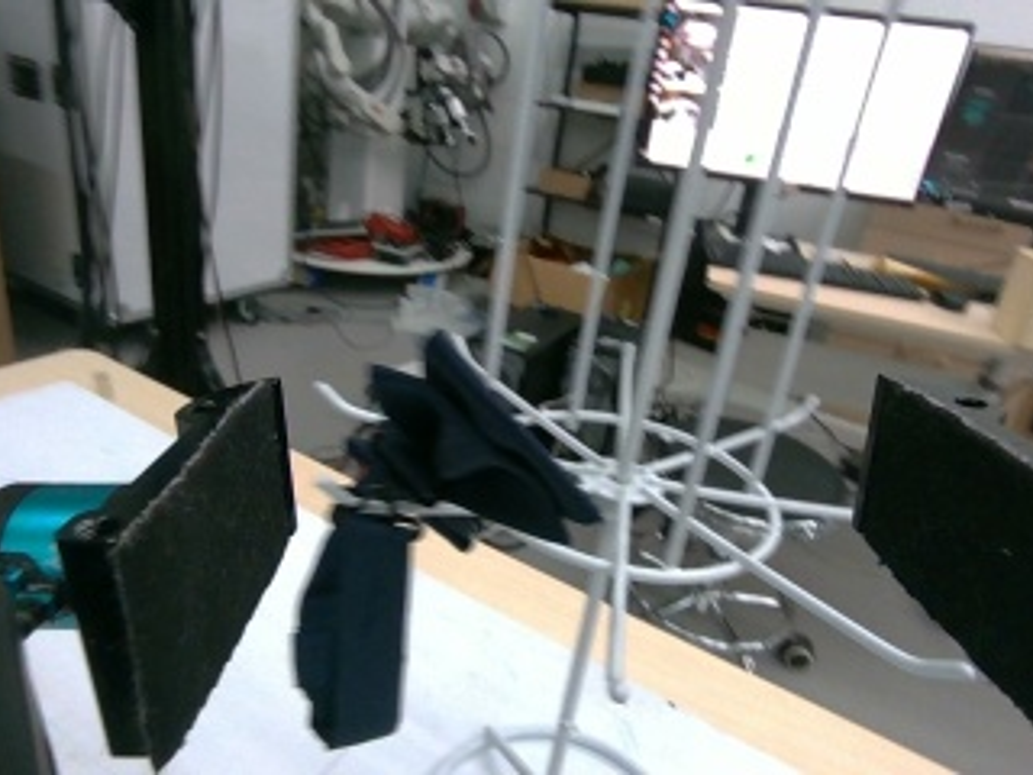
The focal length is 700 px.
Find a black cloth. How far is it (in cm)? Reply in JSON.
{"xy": [350, 634], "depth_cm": 18.5}
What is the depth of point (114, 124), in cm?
131.7
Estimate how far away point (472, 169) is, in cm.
350.4
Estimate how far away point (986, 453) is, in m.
0.07
